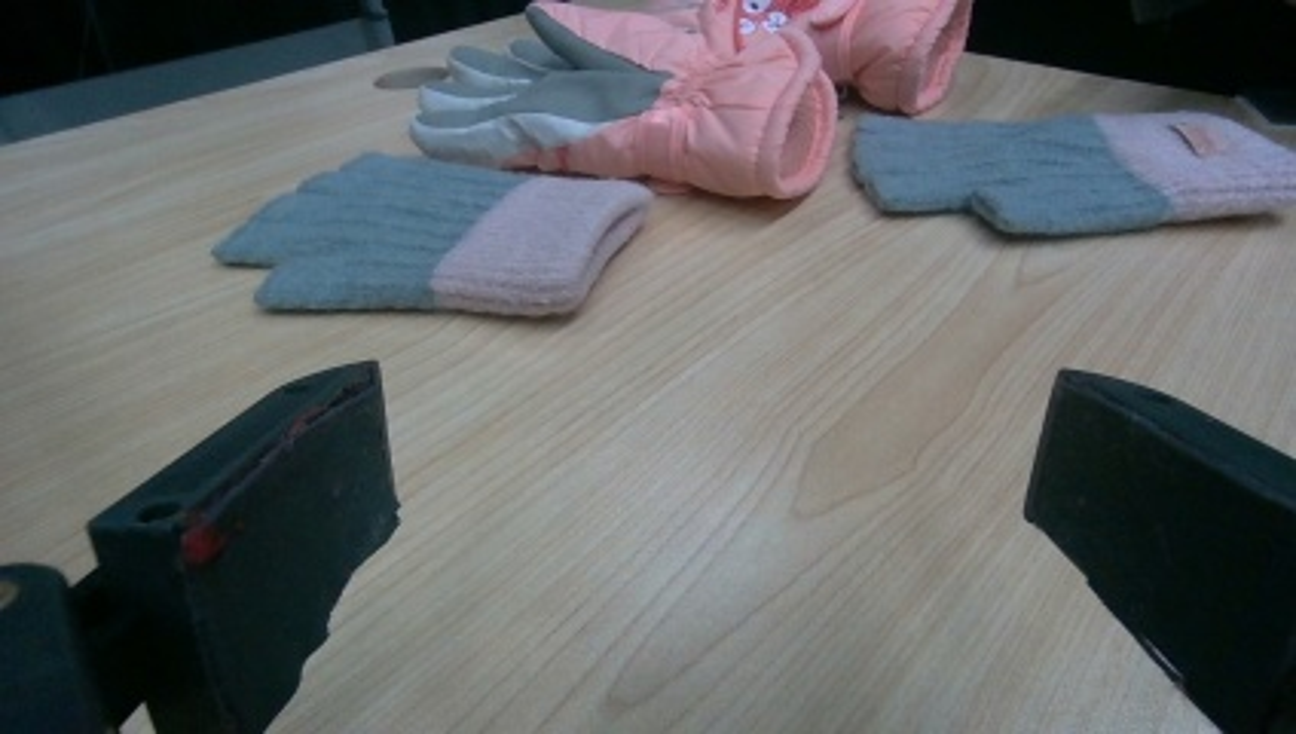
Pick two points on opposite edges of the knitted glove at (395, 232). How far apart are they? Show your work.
Real span ≈ 15.4 cm
Edges: (243, 228), (628, 239)
Span in the image = √((628 - 243)² + (239 - 228)²) = 385 px
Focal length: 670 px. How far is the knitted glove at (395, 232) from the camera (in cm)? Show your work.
Depth = focal length · real span / span in the image = 670 · 15.4 / 385 = 26.8 cm
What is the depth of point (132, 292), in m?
0.24
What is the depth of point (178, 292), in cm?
24.3
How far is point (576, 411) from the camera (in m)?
0.18
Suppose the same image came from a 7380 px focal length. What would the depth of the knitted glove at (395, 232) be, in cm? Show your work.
Depth = focal length · real span / span in the image = 7380 · 15.4 / 385 = 295.2 cm
